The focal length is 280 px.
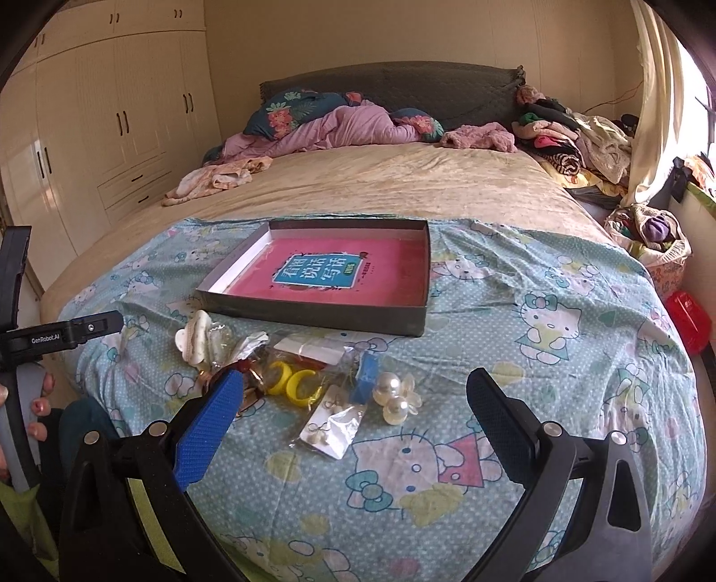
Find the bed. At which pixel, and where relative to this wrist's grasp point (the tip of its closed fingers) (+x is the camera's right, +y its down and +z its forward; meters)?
(403,179), offset (0.141, -0.377, 0.633)

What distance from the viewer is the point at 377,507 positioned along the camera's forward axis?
0.164m

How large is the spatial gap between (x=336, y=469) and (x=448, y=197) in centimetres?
64.2

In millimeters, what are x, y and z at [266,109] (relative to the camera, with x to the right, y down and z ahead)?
(-505, -1037, 1231)

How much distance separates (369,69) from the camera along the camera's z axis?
1591 mm

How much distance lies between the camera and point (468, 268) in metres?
0.381

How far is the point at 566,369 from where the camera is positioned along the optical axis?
219mm

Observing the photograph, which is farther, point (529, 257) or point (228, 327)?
point (529, 257)

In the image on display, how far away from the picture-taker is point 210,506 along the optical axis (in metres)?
0.170

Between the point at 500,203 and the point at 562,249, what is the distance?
25.7 centimetres

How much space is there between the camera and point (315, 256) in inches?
17.53

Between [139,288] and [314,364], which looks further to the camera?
[139,288]

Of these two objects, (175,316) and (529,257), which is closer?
(175,316)

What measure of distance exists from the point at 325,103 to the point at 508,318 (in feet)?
5.371

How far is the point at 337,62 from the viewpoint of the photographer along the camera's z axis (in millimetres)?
1704

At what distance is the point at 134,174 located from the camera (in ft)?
5.197

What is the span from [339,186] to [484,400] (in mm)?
744

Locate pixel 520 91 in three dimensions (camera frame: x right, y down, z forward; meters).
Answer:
(1.169, -1.443, 1.282)
